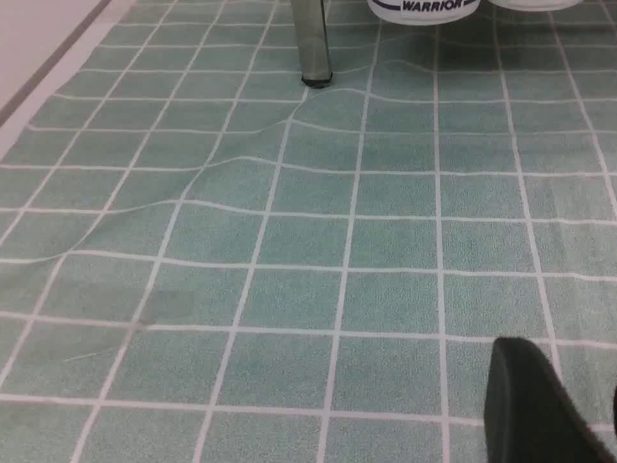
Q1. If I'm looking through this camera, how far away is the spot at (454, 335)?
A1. 26.0 centimeters

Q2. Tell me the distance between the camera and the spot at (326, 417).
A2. 24.0 centimeters

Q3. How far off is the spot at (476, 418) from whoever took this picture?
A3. 23.1 centimeters

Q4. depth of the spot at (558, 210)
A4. 31.1 centimeters

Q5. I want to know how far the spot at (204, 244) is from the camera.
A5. 31.9 centimeters

